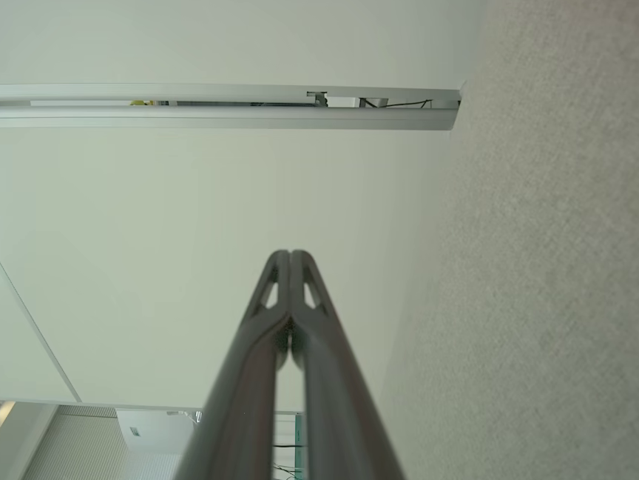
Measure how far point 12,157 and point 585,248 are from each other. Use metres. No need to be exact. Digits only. 0.98
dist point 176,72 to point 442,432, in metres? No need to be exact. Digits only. 0.67
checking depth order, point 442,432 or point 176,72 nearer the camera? point 442,432
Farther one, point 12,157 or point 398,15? point 12,157
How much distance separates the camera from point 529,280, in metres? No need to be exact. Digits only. 0.22
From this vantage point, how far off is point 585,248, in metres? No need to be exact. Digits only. 0.18
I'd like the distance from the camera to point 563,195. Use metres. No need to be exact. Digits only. 0.19
